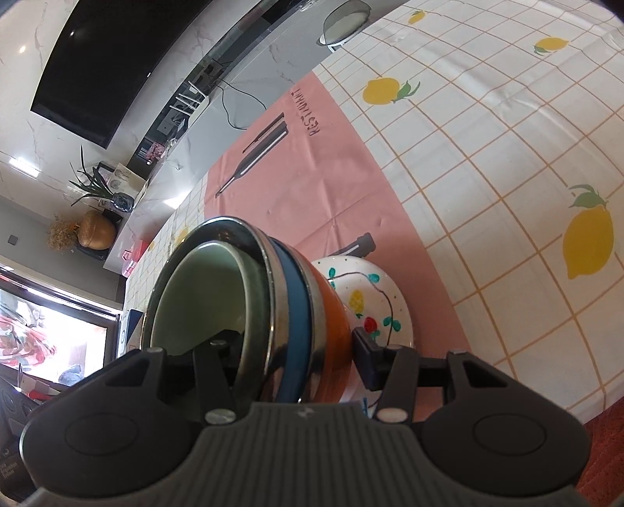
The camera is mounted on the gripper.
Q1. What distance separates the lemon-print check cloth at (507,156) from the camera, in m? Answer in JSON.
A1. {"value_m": 0.168}

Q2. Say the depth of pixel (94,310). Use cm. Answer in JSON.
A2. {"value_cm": 207.5}

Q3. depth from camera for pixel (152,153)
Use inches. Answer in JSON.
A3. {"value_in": 64.8}

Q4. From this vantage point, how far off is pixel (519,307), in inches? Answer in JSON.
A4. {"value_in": 5.4}

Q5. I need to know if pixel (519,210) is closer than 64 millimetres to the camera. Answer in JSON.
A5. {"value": false}

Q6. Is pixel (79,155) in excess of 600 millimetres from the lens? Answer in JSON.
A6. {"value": true}

